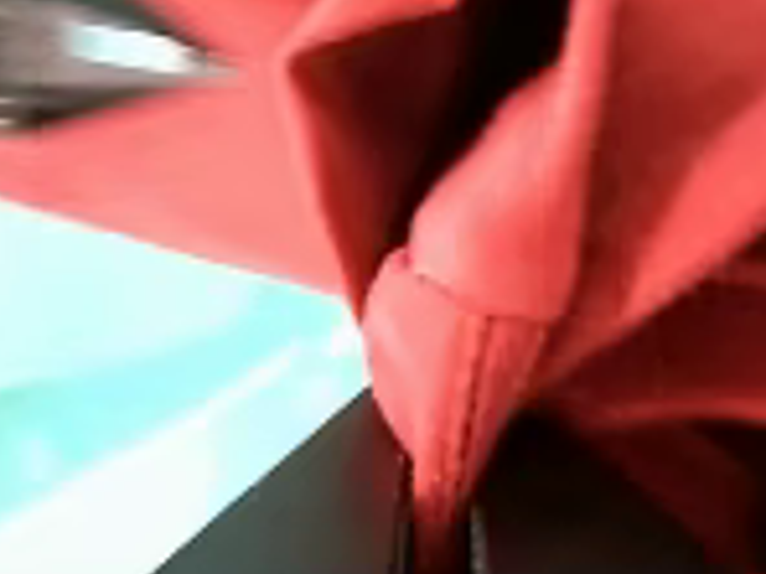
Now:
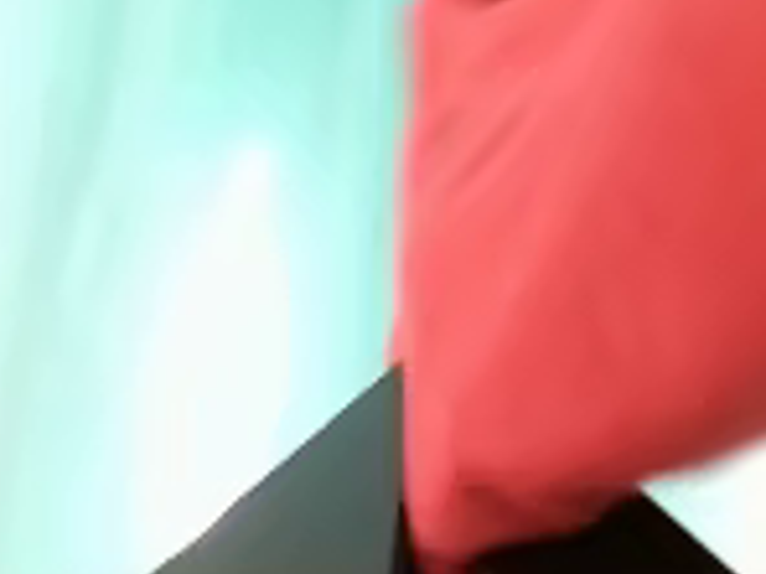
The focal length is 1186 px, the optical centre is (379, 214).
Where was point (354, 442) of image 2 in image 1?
on the gripper
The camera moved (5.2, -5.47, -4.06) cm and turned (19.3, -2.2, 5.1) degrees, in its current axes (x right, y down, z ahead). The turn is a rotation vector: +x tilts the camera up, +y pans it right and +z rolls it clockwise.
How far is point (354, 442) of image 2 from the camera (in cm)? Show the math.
Same point in image 1: it moves with the camera, so can't triangulate
Estimated depth ≈ 13.5 cm
